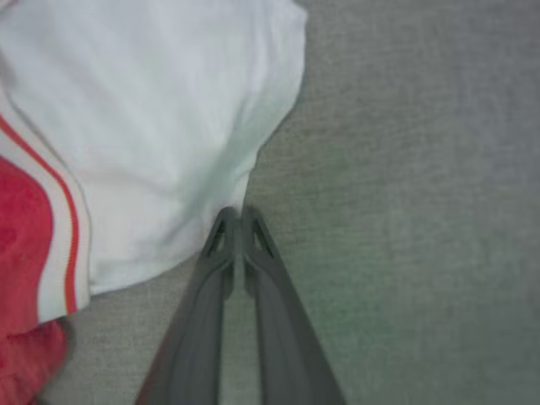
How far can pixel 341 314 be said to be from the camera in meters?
0.108

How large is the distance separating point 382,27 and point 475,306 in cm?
10.9

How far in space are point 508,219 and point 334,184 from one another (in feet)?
0.207

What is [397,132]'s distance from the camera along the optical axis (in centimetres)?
10.7

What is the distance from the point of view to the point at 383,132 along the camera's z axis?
107 millimetres

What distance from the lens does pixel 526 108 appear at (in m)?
0.106

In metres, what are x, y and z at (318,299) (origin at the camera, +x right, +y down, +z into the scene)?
(0.018, 0.037, 0.108)

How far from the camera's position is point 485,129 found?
4.21 inches

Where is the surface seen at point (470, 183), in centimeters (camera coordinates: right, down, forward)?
(7.2, -0.7, 10.7)

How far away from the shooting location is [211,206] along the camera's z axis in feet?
0.329

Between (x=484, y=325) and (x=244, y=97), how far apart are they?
12.0 cm

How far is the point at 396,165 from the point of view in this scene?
107mm

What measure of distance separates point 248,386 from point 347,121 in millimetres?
111

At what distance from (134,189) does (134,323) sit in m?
0.058

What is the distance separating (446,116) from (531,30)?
47mm

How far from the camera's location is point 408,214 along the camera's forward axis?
10.7cm

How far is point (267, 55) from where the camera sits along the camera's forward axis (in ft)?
0.302

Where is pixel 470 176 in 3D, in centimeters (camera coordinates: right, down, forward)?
(7.2, -0.9, 10.7)
